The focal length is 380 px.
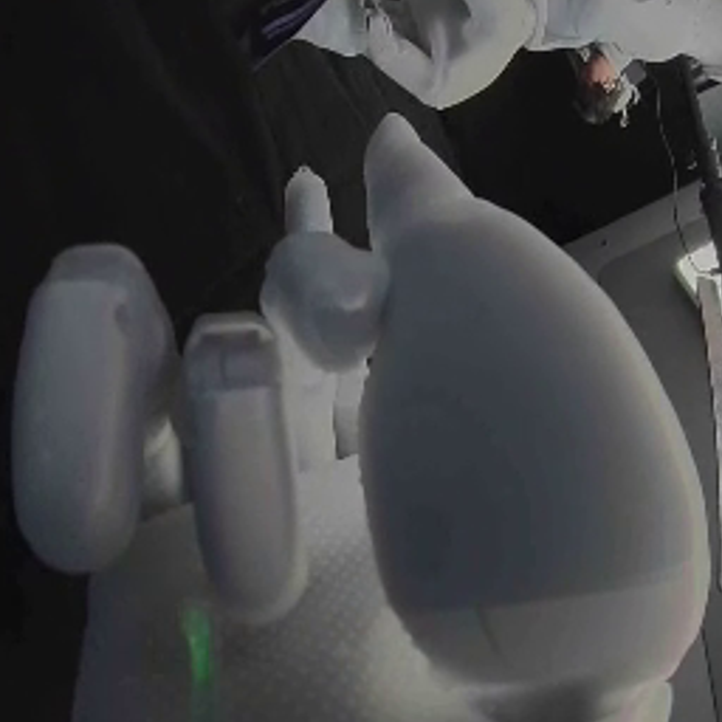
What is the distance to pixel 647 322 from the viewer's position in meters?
1.685

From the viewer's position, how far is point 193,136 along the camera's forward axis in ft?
2.226

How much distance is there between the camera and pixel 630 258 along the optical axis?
81.28 inches

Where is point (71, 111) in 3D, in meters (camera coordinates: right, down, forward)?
(-0.482, -0.296, 0.463)

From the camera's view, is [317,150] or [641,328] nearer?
[317,150]

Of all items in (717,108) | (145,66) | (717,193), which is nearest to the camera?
(717,193)

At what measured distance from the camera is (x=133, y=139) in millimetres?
564

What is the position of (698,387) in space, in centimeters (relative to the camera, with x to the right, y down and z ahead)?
(147.1, 16.2, 127.2)

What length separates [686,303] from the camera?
153.8cm

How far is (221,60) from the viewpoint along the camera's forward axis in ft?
2.508

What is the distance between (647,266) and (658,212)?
1.711ft

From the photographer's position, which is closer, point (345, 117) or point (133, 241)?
point (133, 241)

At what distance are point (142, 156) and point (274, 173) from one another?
36.4 cm

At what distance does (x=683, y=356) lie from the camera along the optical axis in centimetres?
140.6

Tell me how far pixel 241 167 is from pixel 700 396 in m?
1.866

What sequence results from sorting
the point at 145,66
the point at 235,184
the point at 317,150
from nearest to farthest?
the point at 145,66 → the point at 235,184 → the point at 317,150

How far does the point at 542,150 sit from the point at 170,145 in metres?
2.662

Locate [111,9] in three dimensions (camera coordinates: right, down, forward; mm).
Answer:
(-508, -511, 518)

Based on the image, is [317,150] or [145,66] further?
[317,150]

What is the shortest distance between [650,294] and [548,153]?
1.193 m

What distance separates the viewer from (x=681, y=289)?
161.7 centimetres

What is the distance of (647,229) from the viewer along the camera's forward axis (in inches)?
81.93

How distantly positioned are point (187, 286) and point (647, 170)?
119.42 inches
